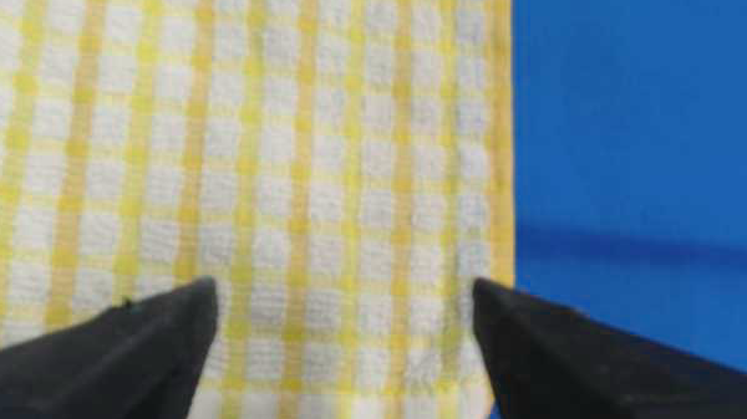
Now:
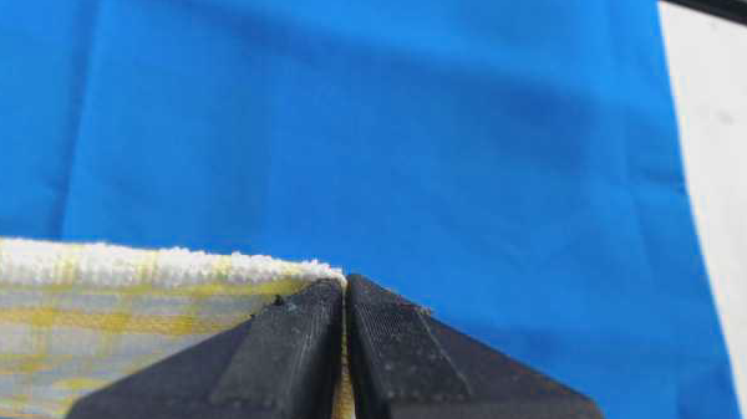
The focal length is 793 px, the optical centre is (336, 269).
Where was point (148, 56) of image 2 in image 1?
out of view
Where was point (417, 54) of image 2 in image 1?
out of view
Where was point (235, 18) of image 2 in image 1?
out of view
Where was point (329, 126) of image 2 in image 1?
out of view
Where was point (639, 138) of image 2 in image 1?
out of view
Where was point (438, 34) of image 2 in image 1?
out of view
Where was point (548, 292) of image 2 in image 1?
out of view
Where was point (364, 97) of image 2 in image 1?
out of view
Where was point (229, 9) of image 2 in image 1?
out of view
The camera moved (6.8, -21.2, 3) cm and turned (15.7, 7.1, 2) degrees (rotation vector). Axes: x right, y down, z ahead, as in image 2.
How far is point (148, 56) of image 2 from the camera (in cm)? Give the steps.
Same point in image 1: out of view, so can't triangulate
Estimated depth ≈ 34.8 cm
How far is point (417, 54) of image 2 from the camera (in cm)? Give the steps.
Same point in image 1: out of view, so can't triangulate
Estimated depth ≈ 39.9 cm
